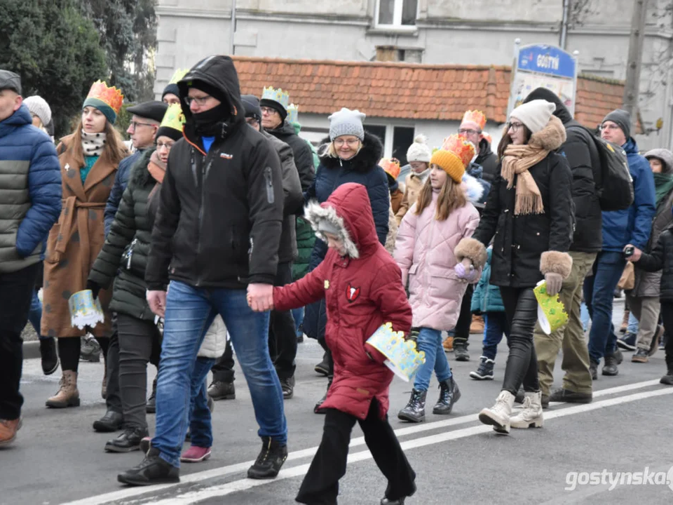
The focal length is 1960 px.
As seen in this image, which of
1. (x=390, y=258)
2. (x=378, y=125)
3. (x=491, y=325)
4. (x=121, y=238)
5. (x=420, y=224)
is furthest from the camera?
(x=378, y=125)

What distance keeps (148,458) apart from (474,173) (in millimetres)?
9698

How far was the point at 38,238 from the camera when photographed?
454 inches

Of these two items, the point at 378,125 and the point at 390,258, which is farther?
the point at 378,125

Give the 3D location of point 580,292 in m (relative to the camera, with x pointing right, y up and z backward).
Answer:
(1.87, -0.31, -14.98)

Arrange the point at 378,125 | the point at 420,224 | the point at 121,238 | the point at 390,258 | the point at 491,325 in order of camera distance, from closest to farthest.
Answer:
1. the point at 390,258
2. the point at 121,238
3. the point at 420,224
4. the point at 491,325
5. the point at 378,125

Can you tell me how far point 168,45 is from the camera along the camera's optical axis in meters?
52.7

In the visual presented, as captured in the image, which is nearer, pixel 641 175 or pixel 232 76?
pixel 232 76

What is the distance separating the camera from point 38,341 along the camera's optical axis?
57.1 ft

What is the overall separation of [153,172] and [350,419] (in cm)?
273

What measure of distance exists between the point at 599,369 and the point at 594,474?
7.14 metres

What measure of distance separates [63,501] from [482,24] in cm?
4166

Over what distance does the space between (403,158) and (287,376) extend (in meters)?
27.6

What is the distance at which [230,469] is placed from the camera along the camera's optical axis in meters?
10.8

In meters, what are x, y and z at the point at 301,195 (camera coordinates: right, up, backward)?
(-0.24, 0.39, -13.40)

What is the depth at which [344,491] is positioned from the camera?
10211 millimetres

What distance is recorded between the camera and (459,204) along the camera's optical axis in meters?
14.1

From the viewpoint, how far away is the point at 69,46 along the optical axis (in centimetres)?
2852

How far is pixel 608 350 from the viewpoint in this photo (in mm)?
17853

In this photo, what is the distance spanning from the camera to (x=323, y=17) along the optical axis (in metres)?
51.2

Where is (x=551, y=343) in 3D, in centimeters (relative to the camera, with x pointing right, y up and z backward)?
(157, -66, -1425)

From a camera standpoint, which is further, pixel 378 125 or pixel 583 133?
pixel 378 125

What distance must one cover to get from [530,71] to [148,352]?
17.6m
